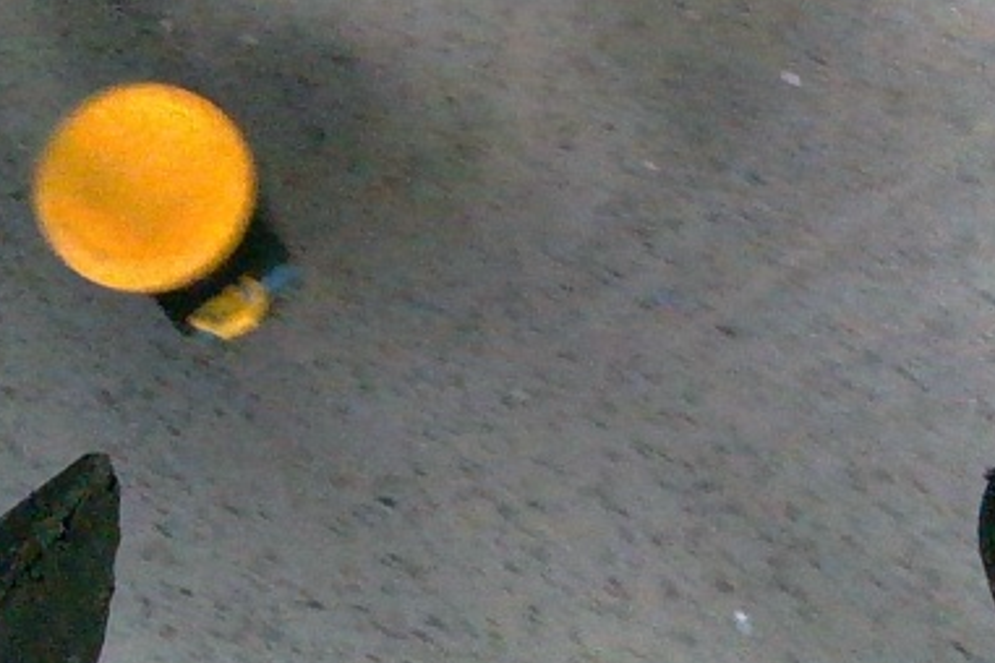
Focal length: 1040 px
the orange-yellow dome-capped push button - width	3.7 centimeters.
